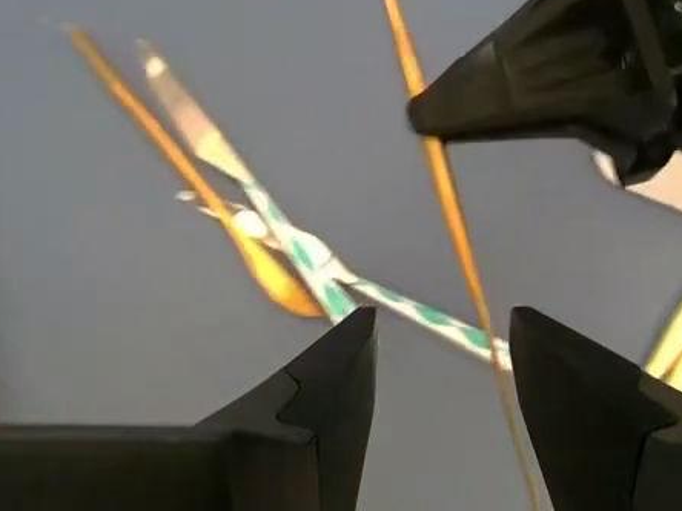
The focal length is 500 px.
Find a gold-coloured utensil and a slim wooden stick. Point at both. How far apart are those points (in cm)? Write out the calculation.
Gold-coloured utensil: at (280, 286), depth ≈ 28.3 cm
Slim wooden stick: at (444, 183), depth ≈ 34.9 cm
Gap in the image plane ≈ 12.0 cm
Depth gap = 34.9 - 28.3 = 6.6 cm
Distance = sqrt(gap in the image plane^2 + depth gap^2) = sqrt(12.0^2 + 6.6^2) = 13.7 cm
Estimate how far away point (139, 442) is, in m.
0.035
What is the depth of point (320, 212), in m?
0.307
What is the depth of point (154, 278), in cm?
26.1
